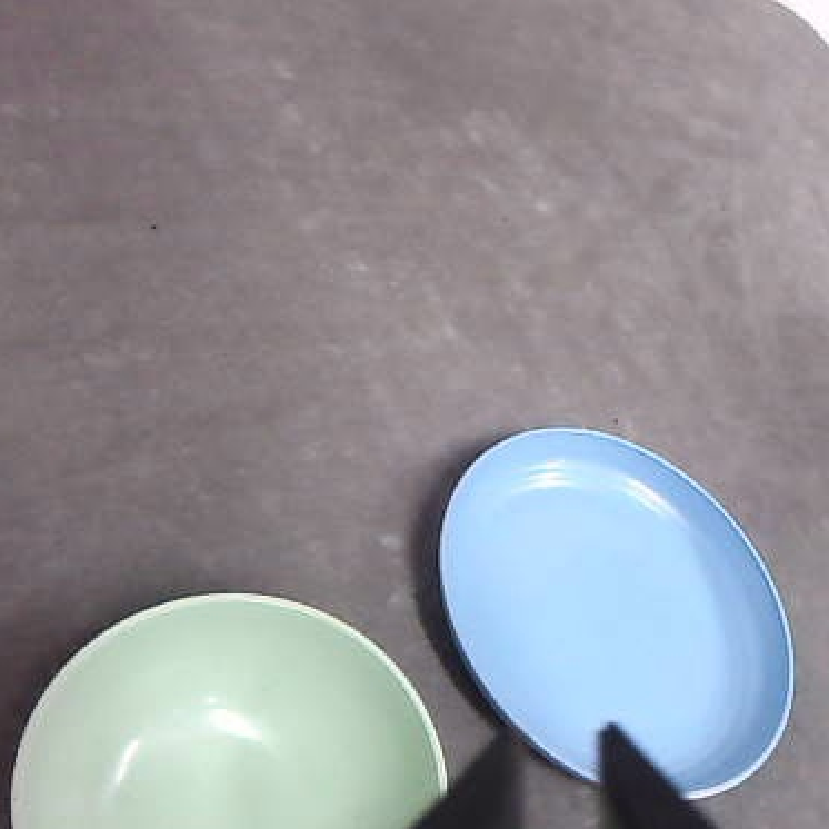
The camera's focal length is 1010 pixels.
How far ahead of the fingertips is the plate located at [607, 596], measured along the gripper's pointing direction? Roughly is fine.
0.36m
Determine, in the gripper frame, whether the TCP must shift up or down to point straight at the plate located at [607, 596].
down
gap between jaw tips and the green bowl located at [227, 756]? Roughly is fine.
0.30m
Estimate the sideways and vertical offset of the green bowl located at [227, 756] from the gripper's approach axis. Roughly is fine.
left by 0.13m and down by 0.15m
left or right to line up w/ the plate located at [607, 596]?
right
